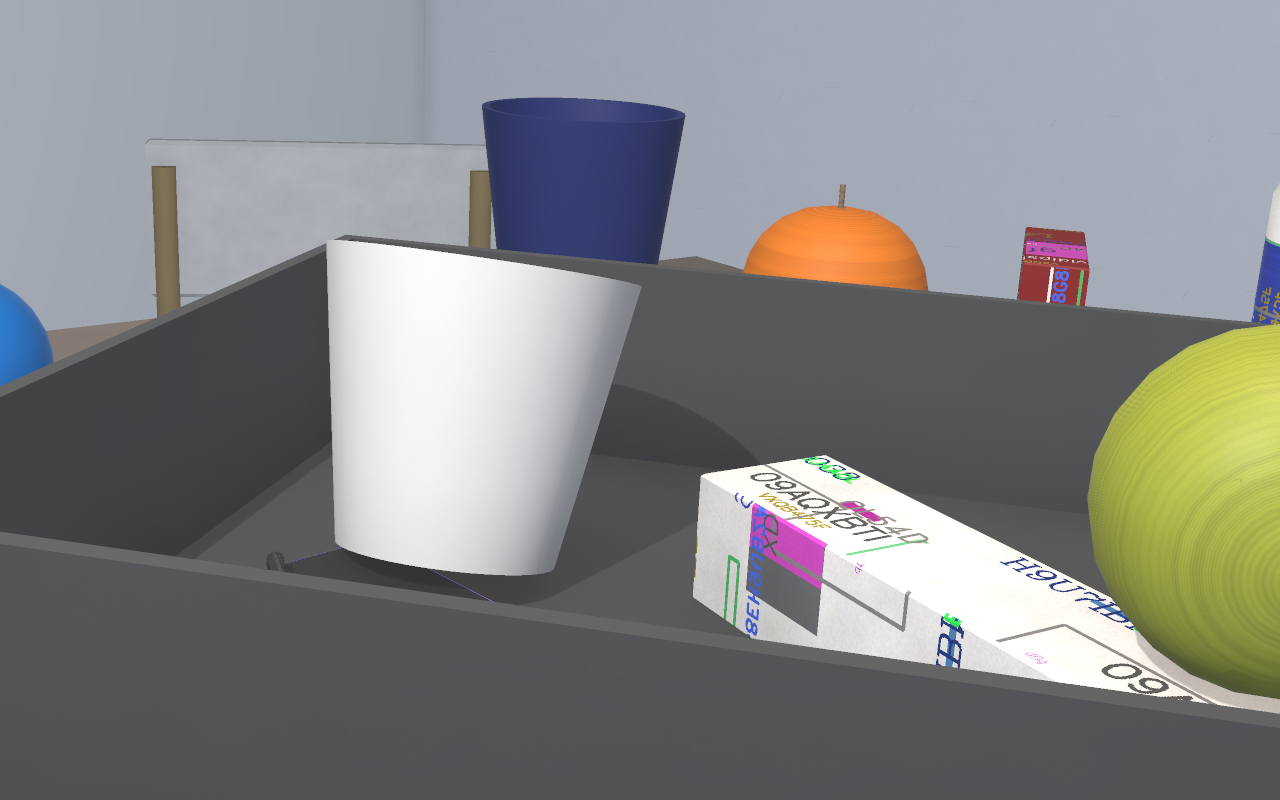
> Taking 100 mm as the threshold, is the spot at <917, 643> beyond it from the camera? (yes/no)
Yes
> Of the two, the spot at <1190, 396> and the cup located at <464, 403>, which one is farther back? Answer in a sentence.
The cup located at <464, 403> is deeper.
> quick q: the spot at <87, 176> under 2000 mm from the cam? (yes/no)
No
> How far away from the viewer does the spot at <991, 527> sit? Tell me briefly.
Roughly 528 mm.
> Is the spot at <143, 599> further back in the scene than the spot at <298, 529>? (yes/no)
No
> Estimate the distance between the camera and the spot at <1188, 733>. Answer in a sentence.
I'd estimate 250 mm.
